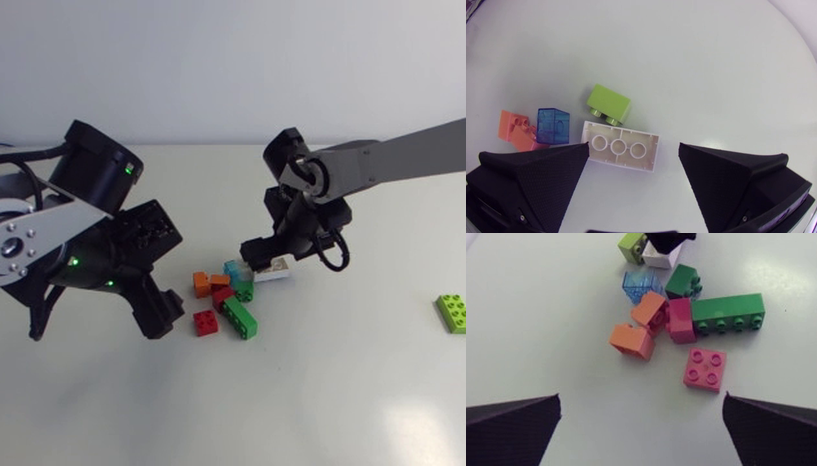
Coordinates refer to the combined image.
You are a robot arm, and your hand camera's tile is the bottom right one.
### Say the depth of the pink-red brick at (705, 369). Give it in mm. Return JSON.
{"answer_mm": 209}

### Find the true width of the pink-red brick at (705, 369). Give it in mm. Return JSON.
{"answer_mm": 32}

